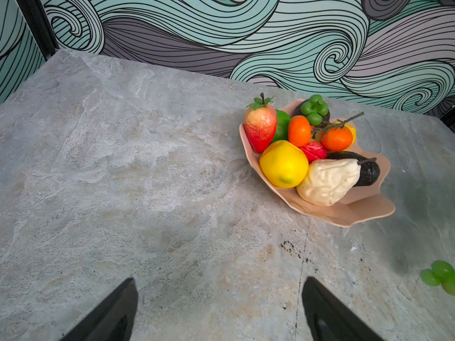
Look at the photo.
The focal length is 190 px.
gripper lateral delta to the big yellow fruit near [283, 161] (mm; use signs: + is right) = 91
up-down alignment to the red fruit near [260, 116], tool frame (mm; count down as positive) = -35
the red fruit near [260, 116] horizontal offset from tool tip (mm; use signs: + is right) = 62
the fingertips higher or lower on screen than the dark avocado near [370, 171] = lower
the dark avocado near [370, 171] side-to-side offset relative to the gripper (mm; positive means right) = 227
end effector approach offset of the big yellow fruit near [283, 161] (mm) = 182
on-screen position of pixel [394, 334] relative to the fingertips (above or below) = below
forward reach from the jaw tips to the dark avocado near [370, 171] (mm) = 192
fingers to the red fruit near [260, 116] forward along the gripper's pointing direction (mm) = 219
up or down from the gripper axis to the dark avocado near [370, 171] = down
